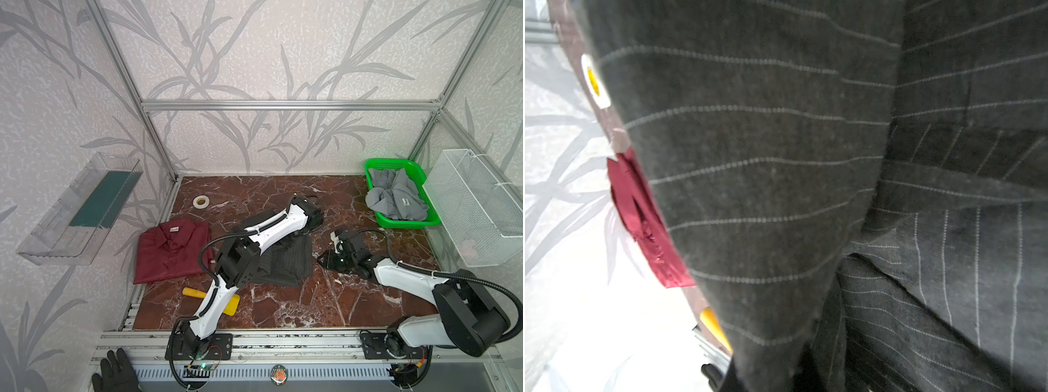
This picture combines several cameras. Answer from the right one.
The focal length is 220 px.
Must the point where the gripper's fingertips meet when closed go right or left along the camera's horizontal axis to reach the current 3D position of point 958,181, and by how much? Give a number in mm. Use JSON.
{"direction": "right", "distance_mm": 67}

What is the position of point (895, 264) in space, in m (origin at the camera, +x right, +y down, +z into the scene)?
(0.058, 0.034, 0.121)

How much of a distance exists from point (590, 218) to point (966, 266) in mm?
643

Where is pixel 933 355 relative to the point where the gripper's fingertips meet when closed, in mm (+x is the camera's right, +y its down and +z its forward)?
(78, 24, 19)

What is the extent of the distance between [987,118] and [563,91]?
2.349 feet

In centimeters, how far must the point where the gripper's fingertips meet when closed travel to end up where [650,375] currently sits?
64.0

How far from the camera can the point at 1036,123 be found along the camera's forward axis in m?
0.072

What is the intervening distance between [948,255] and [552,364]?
67.5 cm

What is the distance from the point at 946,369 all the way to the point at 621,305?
0.622 m

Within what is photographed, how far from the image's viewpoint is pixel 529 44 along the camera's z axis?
0.435 metres

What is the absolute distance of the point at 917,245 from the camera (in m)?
0.108

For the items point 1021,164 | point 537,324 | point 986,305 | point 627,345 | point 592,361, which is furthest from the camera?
point 627,345

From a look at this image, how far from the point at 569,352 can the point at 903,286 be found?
0.641m

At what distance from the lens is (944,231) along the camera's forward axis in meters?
0.098

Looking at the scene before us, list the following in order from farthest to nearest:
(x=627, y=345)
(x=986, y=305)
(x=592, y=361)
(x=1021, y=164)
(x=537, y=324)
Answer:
(x=627, y=345), (x=592, y=361), (x=537, y=324), (x=986, y=305), (x=1021, y=164)

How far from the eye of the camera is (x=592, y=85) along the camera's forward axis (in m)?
0.354

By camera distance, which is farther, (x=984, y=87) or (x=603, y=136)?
(x=603, y=136)

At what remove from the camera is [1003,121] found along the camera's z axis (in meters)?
0.077

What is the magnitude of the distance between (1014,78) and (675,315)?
2.301 ft

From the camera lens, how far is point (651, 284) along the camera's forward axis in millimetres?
542

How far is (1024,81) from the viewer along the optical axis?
72 mm

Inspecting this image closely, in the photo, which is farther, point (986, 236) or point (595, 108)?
point (595, 108)

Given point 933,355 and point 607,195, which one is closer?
point 933,355

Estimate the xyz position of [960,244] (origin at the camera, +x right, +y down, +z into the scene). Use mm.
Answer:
(72, 19, 95)

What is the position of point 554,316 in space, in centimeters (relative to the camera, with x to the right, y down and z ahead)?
(-46.5, 22.5, 41.8)

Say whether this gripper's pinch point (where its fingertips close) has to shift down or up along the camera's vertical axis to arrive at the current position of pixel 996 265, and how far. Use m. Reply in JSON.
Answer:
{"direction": "up", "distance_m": 0.026}

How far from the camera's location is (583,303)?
449 mm
